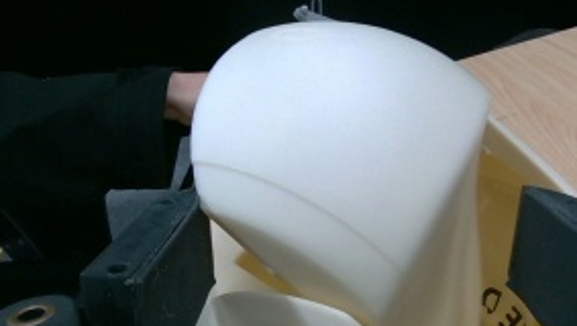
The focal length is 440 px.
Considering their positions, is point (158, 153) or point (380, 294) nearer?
point (380, 294)

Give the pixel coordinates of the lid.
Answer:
[343,145]

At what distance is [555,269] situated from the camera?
0.080 meters

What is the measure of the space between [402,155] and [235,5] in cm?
84.5

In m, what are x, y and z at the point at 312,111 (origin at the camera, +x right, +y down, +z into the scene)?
(0.006, -0.012, 0.106)

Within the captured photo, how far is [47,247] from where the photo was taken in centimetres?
45.1

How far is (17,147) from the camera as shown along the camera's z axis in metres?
0.330

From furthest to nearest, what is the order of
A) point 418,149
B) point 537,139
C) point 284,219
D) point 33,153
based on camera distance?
point 537,139 > point 33,153 > point 418,149 > point 284,219

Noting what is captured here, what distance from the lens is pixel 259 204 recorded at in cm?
8.3

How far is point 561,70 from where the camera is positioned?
18.68 inches

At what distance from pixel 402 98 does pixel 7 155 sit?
318mm

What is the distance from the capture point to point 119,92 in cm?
32.5

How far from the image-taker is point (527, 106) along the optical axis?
434 millimetres

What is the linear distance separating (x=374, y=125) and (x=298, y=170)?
0.073 ft

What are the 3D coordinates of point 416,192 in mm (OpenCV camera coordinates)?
(30, 7, 101)

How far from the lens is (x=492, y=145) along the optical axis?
151mm

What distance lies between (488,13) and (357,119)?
1.163 metres
